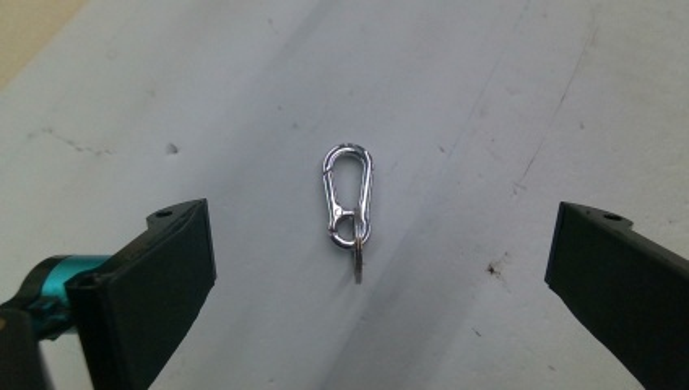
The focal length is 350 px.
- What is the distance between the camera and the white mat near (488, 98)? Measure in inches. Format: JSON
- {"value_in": 6.8}
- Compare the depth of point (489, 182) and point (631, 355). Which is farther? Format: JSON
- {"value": "point (489, 182)"}
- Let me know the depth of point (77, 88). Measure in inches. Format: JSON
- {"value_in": 6.8}
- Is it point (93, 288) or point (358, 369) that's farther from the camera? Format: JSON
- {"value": "point (358, 369)"}
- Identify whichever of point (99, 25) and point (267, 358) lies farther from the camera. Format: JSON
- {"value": "point (99, 25)"}
